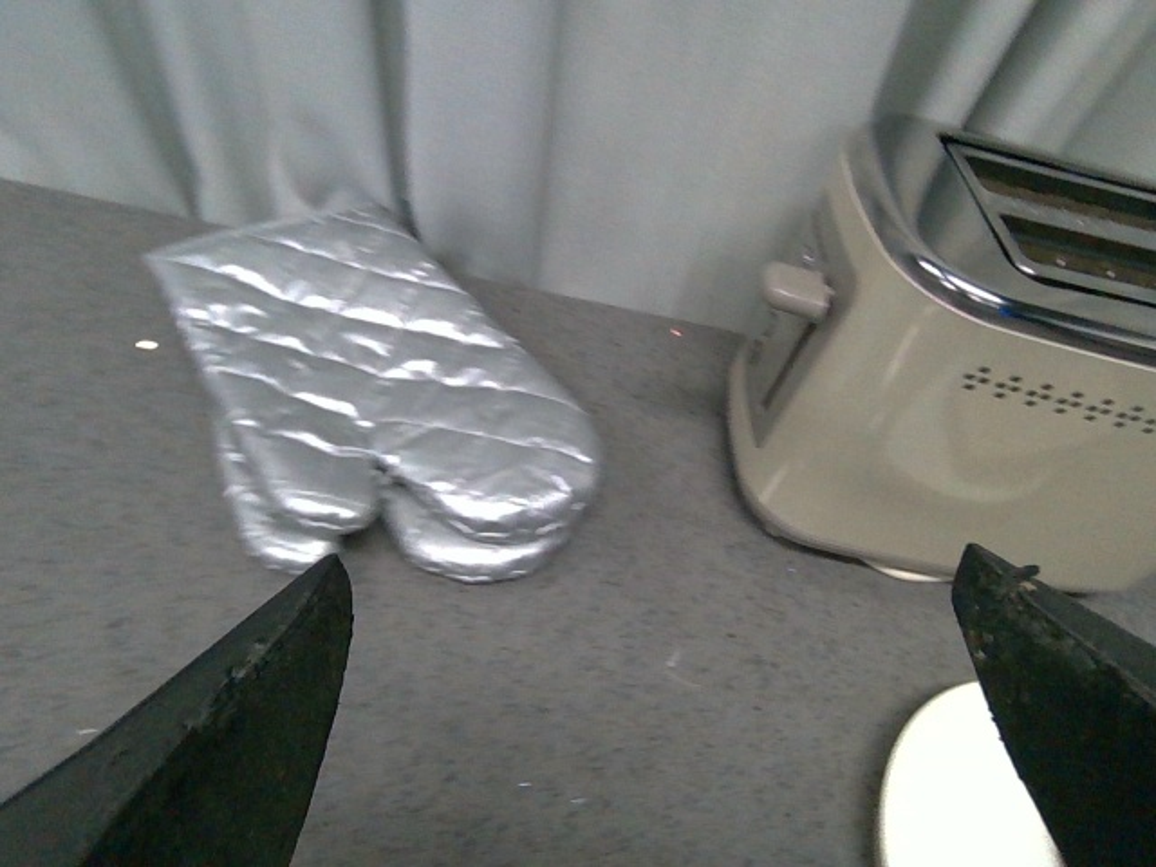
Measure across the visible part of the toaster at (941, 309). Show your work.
True size ≈ 24.6 cm
Edge pixels: (941, 127), (941, 578)
Size in pixels = 578 - 127 = 451 px
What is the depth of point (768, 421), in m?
0.374
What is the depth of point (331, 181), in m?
0.463
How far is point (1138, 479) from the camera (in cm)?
32.1
